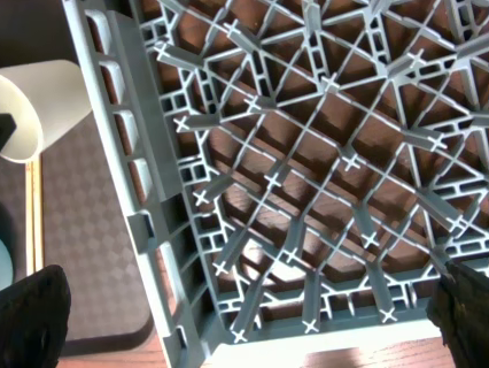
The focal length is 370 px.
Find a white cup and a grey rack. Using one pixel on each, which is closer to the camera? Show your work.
White cup: pixel (36, 91), depth ≈ 29.7 cm
Grey rack: pixel (230, 99), depth ≈ 33.6 cm
Depths: 29.7 < 33.6
Closer to the camera: white cup
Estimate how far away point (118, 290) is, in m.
0.391
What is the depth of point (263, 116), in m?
0.331
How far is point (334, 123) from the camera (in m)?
0.325
